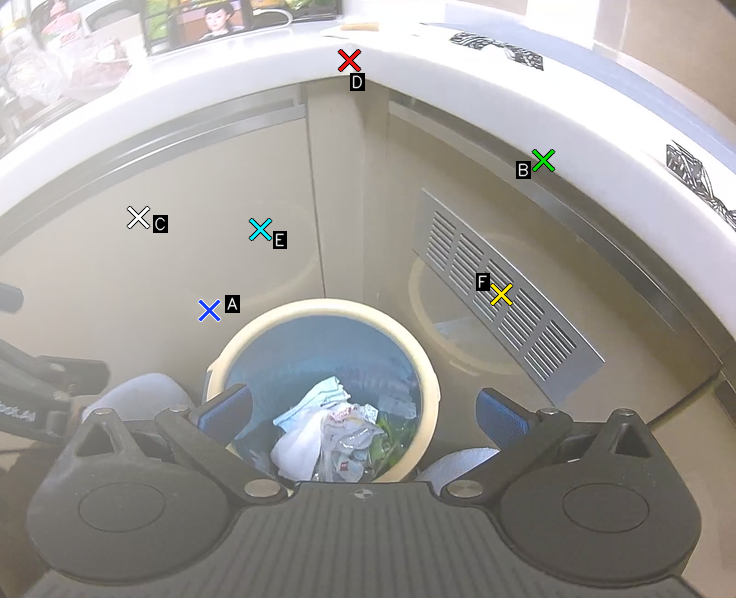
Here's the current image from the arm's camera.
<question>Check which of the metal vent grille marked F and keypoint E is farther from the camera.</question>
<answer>Keypoint E.</answer>
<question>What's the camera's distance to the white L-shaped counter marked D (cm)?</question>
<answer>About 28.4 centimeters.</answer>
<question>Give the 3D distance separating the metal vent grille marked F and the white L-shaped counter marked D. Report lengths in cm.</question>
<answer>About 27.8 centimeters.</answer>
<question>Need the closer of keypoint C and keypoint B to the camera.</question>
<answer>Keypoint B.</answer>
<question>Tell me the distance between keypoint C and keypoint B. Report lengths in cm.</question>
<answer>About 35.5 centimeters.</answer>
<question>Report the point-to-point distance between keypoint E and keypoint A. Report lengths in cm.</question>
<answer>About 13.2 centimeters.</answer>
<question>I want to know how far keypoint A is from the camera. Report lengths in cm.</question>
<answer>About 42.5 centimeters.</answer>
